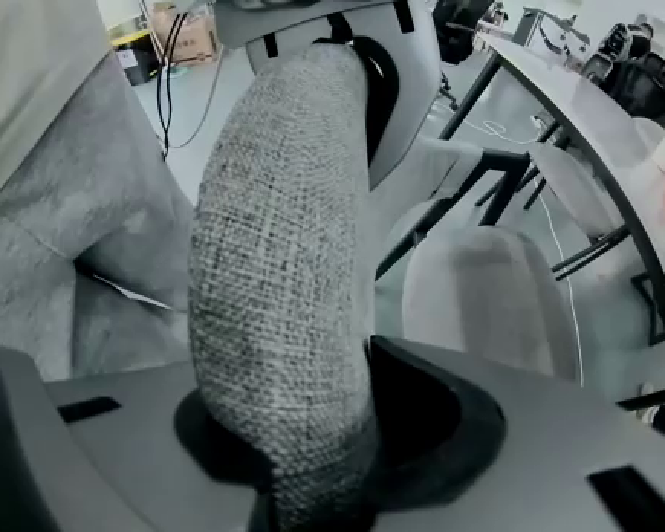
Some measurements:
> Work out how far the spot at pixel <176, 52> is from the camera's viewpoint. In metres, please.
Approximately 1.595 metres
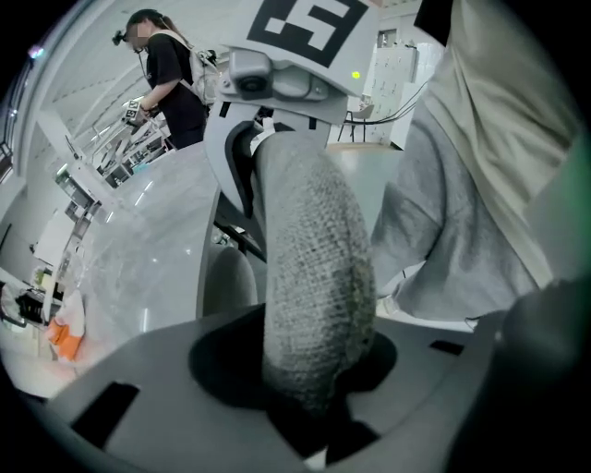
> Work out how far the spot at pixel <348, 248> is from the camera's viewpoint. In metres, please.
Approximately 0.103 metres
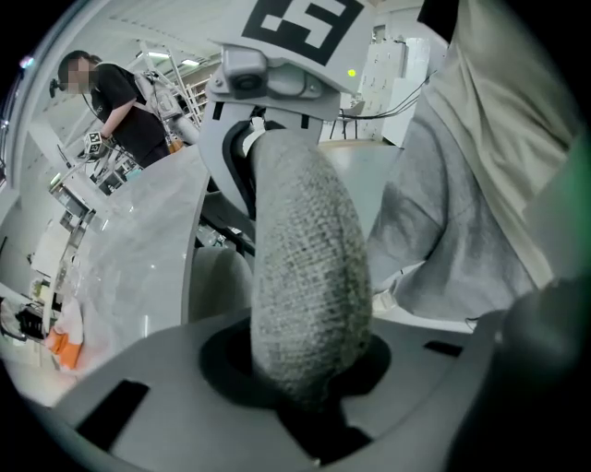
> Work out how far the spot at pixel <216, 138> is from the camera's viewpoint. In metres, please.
Approximately 0.100 metres
